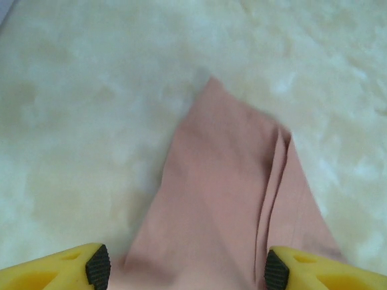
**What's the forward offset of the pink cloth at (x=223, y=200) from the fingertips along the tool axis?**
78 millimetres

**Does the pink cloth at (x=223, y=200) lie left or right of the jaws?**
right

